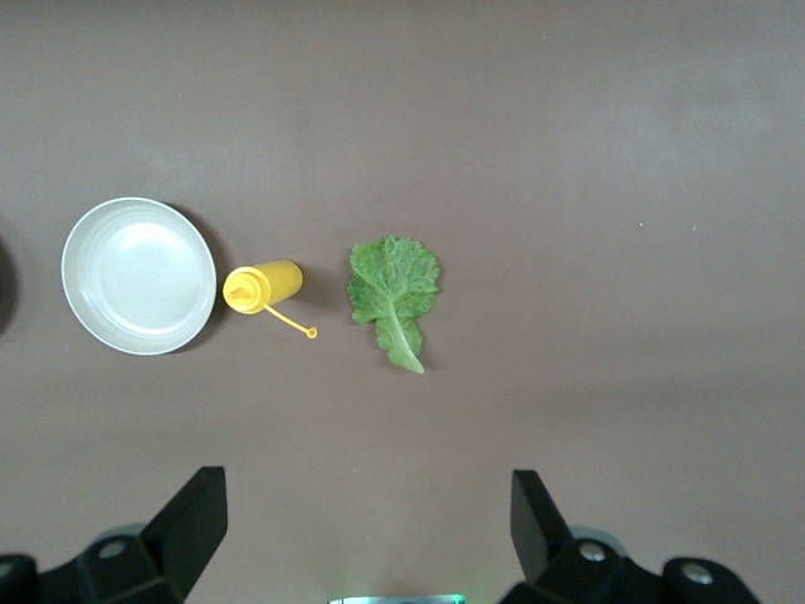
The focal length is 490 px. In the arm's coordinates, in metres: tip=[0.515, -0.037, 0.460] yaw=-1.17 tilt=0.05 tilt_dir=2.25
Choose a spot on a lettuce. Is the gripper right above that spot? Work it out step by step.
Lettuce: at (396, 296)
Spot straight below the gripper: (411, 304)
Error right in the image: about -0.018 m
Error up in the image: about 0.012 m
Image right, in the arm's axes = (cos(yaw), sin(yaw)) = (cos(-1.17), sin(-1.17)) = (0.390, -0.921)
Image up, in the arm's axes = (-sin(yaw), cos(yaw)) = (0.921, 0.390)
Move = error right * image right + error up * image up = -0.018 * (0.390, -0.921) + 0.012 * (0.921, 0.390) = (0.004, 0.021) m
Goal = tip + move = (0.515, -0.037) + (0.004, 0.021) = (0.519, -0.016) m
Length of the move = sqrt(0.004^2 + 0.021^2) = 0.021 m
Lined up (within 0.02 m)? 0.021 >= 0.02, so no
